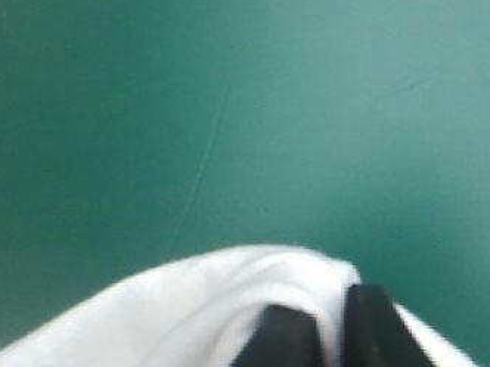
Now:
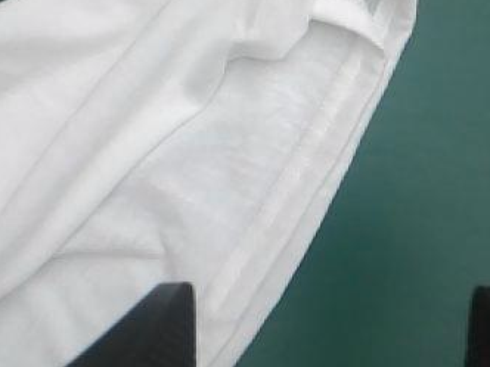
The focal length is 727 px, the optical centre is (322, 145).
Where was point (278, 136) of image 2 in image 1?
out of view
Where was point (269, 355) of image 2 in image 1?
out of view
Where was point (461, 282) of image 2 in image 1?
out of view
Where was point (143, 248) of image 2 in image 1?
out of view
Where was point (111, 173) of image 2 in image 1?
out of view
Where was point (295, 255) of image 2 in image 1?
out of view
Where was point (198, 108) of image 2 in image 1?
out of view
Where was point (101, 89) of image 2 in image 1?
out of view
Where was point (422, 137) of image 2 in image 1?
out of view
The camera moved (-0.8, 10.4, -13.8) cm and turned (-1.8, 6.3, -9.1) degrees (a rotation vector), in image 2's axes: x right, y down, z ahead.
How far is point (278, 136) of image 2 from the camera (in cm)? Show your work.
In image 1: out of view, so can't triangulate
Estimated depth ≈ 31.4 cm
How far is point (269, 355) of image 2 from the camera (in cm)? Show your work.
In image 1: out of view, so can't triangulate
Estimated depth ≈ 30.5 cm
